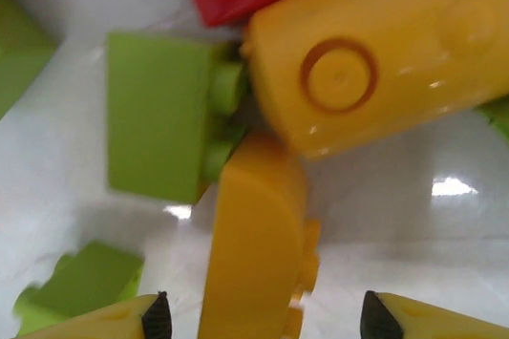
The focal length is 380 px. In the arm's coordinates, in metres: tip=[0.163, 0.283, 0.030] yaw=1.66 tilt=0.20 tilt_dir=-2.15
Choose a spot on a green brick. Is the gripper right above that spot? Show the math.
Green brick: at (175, 91)
Where the gripper would land: (265, 312)
Offset right in the image ~ -0.014 m
Offset up in the image ~ 0.055 m
Image right, in the arm's axes = (cos(yaw), sin(yaw)) = (cos(1.66), sin(1.66)) = (-0.089, 0.996)
Image up, in the arm's axes = (-sin(yaw), cos(yaw)) = (-0.996, -0.089)
Move = offset right * image right + offset up * image up = -0.014 * (-0.089, 0.996) + 0.055 * (-0.996, -0.089) = (-0.054, -0.019) m
Goal = tip + move = (0.163, 0.283) + (-0.054, -0.019) = (0.109, 0.264) m
Length of the move = sqrt((-0.054)**2 + (-0.019)**2) = 0.057 m
Lined up (within 0.02 m)? 0.057 >= 0.02, so no
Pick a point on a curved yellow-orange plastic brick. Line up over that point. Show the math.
Curved yellow-orange plastic brick: at (428, 31)
Where the gripper would land: (265, 312)
Offset right in the image ~ 0.028 m
Offset up in the image ~ 0.065 m
Image right, in the arm's axes = (cos(yaw), sin(yaw)) = (cos(1.66), sin(1.66)) = (-0.089, 0.996)
Image up, in the arm's axes = (-sin(yaw), cos(yaw)) = (-0.996, -0.089)
Move = offset right * image right + offset up * image up = 0.028 * (-0.089, 0.996) + 0.065 * (-0.996, -0.089) = (-0.067, 0.022) m
Goal = tip + move = (0.163, 0.283) + (-0.067, 0.022) = (0.096, 0.305) m
Length of the move = sqrt((-0.067)**2 + 0.022**2) = 0.071 m
Lined up before the move (within 0.02 m)? 0.071 >= 0.02, so no
